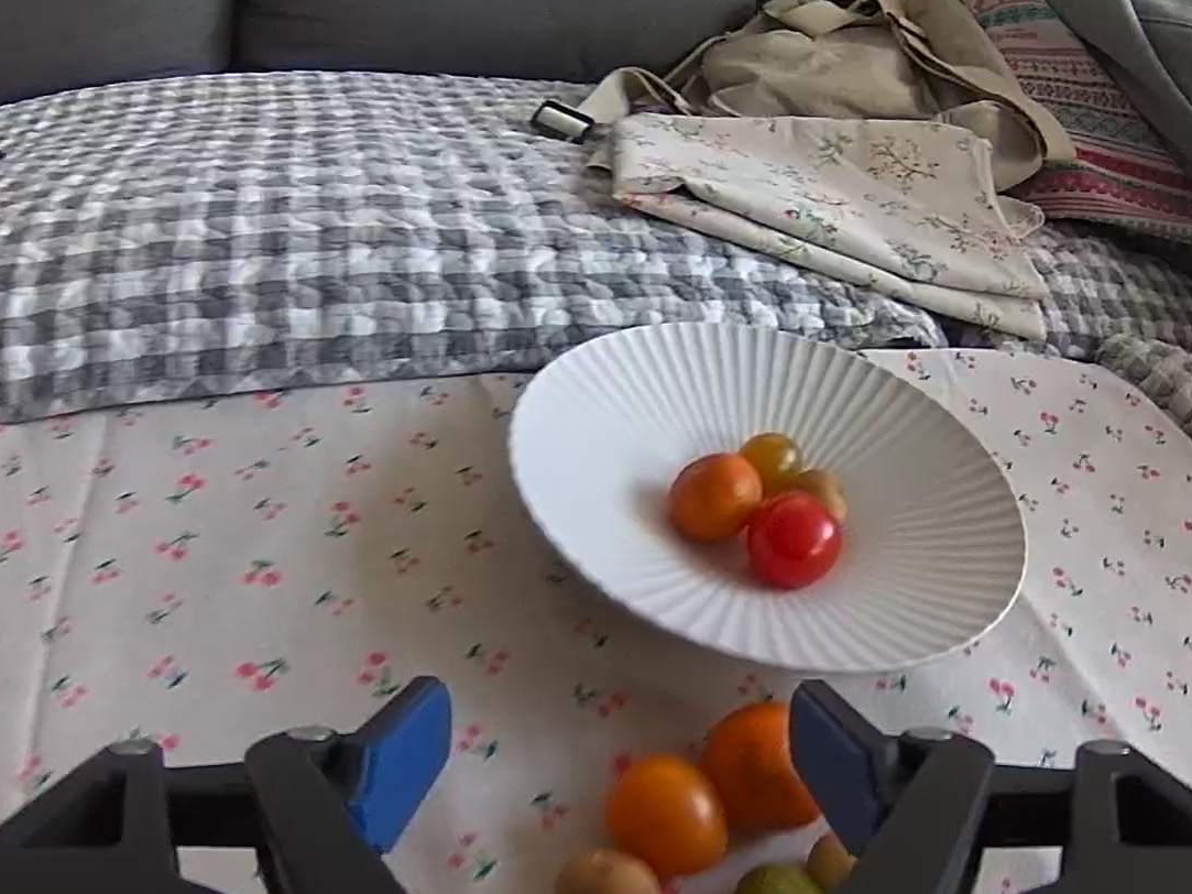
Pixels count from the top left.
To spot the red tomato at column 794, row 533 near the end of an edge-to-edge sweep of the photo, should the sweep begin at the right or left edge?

left

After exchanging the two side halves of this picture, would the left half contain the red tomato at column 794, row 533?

yes

